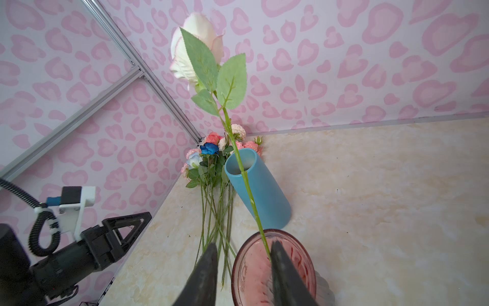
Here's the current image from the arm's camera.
Input: If you crop this photo from the top edge downward, is the blue vase near column 270, row 200 the last of the two to be cut away, compared with the bloom near column 197, row 24?
1. no 2. yes
Output: 2.
Input: Does the bloom near column 197, row 24 fail to be farther from the lens than the blue vase near column 270, row 200?
1. no 2. yes
Output: 2.
Input: Suppose a radar at the camera lens pinged once. Would the echo off the blue vase near column 270, row 200 arrive before the echo off the bloom near column 197, row 24?
1. no 2. yes
Output: 1.
